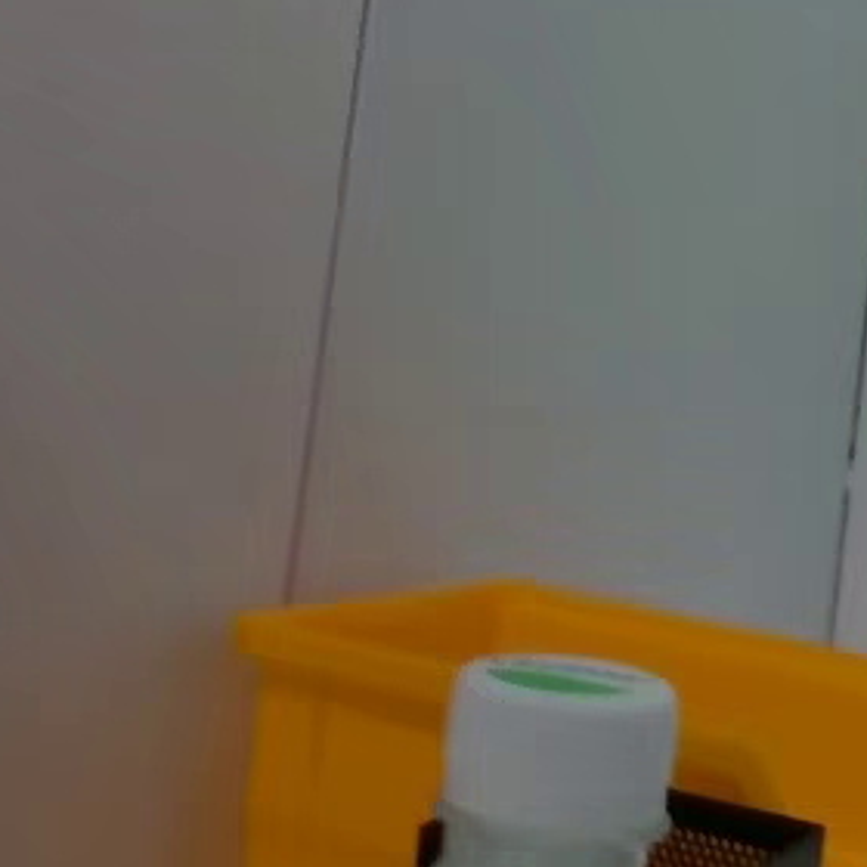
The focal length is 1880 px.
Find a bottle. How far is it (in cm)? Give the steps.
Position in the image: (558, 744)
Opposite edges: (447, 771), (665, 800)
Apparent span = sqrt((665 - 447)^2 + (800 - 771)^2) = 220 px
Real span: about 2.9 cm
Depth = focal length * real span / apparent span = 1880 * 2.9 / 220 = 24.8 cm
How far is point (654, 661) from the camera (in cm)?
64.1
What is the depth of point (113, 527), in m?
0.553
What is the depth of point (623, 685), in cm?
25.8
